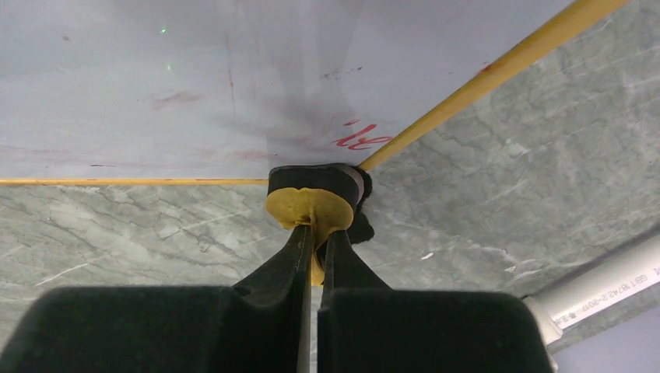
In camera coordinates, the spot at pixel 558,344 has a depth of 34.6 cm.
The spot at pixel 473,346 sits 3.0 cm from the camera.
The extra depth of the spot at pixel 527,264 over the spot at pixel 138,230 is 7.9 cm.
